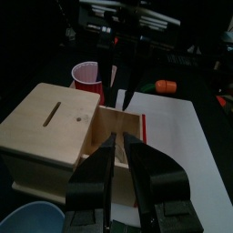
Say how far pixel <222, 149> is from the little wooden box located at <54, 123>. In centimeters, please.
approx. 42.8 centimeters
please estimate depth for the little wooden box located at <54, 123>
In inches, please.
approx. 9.6 inches
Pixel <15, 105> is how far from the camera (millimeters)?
approx. 451 millimeters
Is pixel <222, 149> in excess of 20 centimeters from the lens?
yes
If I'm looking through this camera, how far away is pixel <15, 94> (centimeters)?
approx. 48.6 centimeters
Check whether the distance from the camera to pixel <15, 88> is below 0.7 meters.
yes
